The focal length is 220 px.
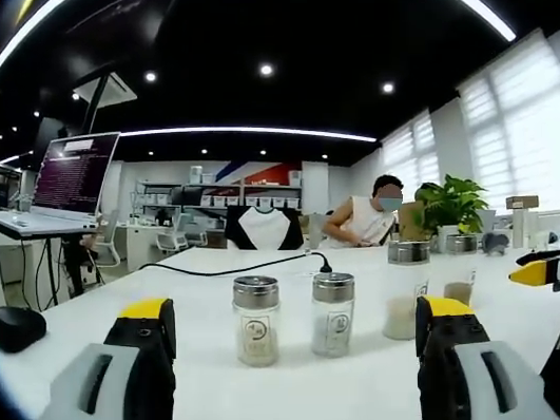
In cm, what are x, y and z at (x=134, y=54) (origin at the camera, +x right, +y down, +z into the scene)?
(-179.6, -180.8, 171.3)

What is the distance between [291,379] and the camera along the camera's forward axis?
0.157 metres

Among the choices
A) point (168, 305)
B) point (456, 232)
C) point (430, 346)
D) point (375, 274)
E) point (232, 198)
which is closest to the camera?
point (430, 346)

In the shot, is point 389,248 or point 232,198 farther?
point 232,198

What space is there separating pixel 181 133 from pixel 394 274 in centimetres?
517.8

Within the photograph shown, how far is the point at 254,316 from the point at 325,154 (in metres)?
5.710

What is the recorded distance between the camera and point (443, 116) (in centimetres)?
227.8

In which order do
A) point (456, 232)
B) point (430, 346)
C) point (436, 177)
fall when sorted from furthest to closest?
1. point (436, 177)
2. point (456, 232)
3. point (430, 346)

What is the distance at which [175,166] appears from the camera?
5.341 metres

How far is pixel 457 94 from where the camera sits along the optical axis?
1.892 m

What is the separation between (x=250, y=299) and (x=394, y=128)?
4384mm

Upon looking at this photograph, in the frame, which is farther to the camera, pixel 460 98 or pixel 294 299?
pixel 460 98

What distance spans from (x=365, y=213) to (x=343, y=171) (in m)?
4.531

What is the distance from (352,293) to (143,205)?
19.933 ft

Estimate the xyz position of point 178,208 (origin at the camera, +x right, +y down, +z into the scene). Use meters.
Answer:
(-1.784, -0.017, 3.617)

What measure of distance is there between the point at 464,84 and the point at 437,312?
10.740 ft

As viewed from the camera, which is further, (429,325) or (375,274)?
(375,274)

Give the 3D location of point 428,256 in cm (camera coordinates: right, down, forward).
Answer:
(16.8, 5.5, 20.7)

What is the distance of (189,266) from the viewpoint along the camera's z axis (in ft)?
2.131

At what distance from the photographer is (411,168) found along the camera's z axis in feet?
10.665

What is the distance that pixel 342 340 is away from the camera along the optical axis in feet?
0.635

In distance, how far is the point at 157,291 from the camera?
0.369 meters

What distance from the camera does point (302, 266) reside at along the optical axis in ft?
2.386
